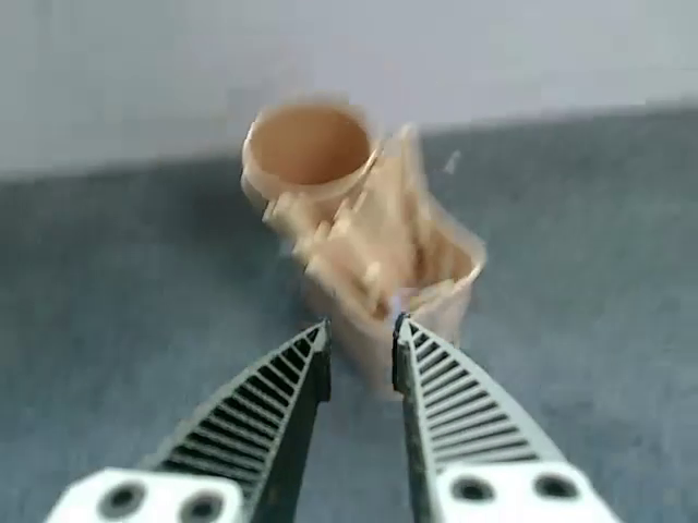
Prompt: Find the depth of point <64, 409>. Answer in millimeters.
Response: 403

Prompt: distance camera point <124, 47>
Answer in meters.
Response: 0.422

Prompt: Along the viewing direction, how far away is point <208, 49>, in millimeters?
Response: 429

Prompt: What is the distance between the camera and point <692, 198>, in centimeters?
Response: 46.1

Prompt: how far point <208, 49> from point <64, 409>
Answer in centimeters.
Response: 32.5

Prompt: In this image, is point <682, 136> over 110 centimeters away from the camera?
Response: no

